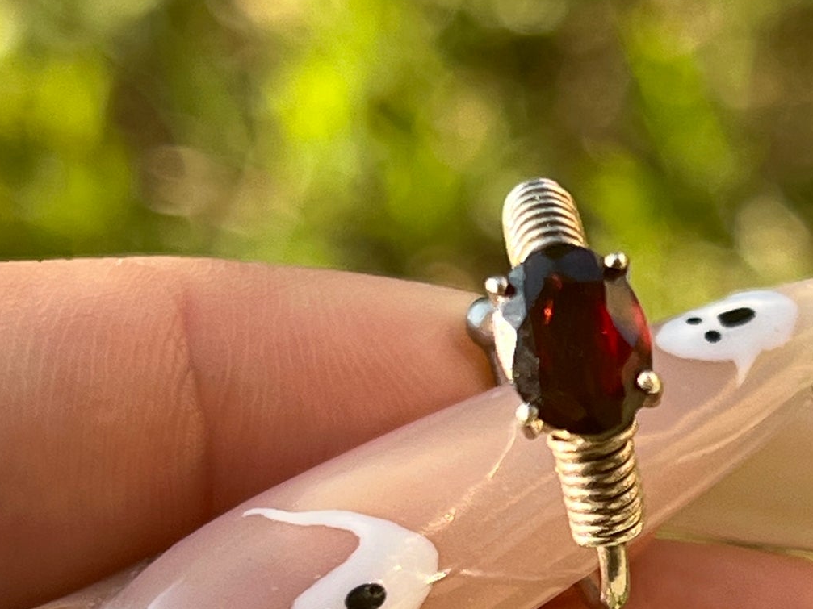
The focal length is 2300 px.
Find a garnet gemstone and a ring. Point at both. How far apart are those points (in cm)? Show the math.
Garnet gemstone: at (576, 341), depth ≈ 9.5 cm
Ring: at (572, 369), depth ≈ 9.5 cm
Gap across the image ≈ 0.1 cm
Depth gap = 9.5 − 9.5 = 0.0 cm
Distance = √(gap across the image² + depth gap²) = √(0.1² + 0.0²) = 0.1 cm
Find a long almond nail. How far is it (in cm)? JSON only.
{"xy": [429, 546], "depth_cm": 10.4}
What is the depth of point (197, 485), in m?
0.122
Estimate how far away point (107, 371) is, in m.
0.120
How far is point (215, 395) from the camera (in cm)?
12.1
